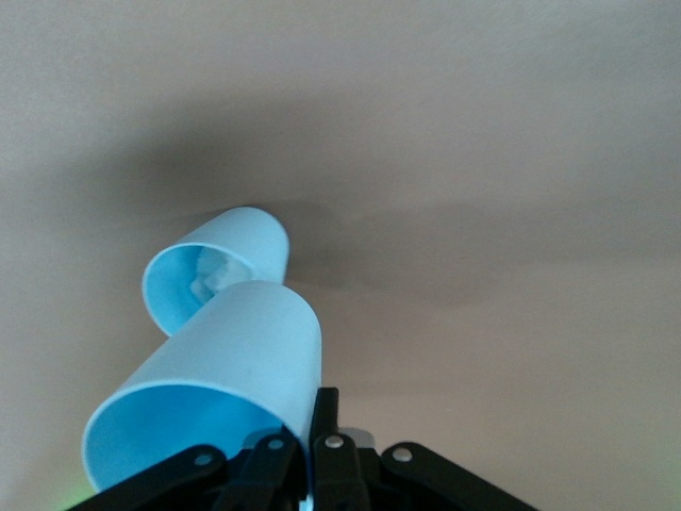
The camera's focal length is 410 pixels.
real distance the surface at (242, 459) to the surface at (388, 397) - 10.3 inches
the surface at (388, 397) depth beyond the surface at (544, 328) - 2.0 inches
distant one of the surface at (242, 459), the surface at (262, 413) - The surface at (262, 413)
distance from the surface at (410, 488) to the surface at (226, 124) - 9.4 inches
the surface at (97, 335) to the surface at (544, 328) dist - 14.7 inches
